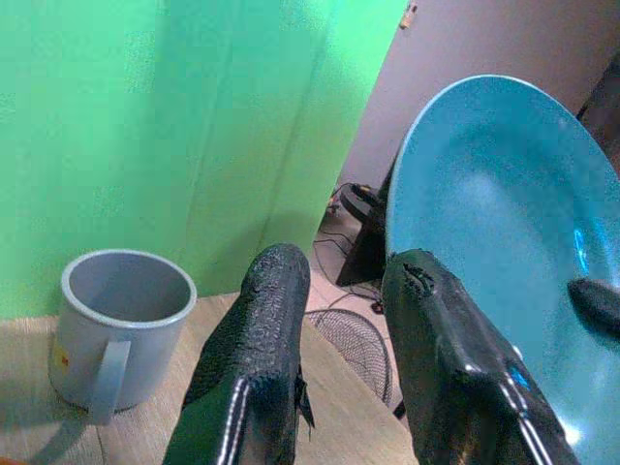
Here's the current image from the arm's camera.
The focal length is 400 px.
What's the camera's distance to the grey mug in inches? Reply in plain English. -> In this image, the depth of the grey mug is roughly 9.7 inches.
What's the grasp width for the grey mug in inches? Reply in plain English. -> The span of the grey mug from edge to edge is 3.2 inches.
